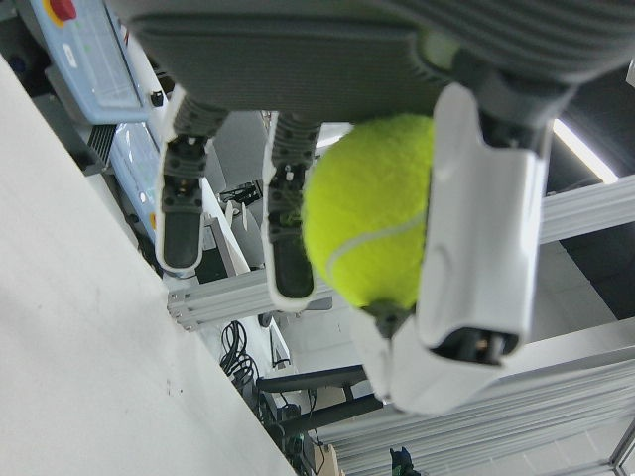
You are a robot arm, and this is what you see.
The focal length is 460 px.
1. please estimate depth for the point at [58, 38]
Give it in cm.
55.3 centimetres
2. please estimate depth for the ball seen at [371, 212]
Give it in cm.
10.9 centimetres
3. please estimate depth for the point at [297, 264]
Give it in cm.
19.2 centimetres
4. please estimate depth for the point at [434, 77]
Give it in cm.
9.3 centimetres
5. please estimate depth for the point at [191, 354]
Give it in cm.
69.0 centimetres
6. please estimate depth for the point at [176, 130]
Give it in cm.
17.0 centimetres
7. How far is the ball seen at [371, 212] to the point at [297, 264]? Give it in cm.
8.8 centimetres
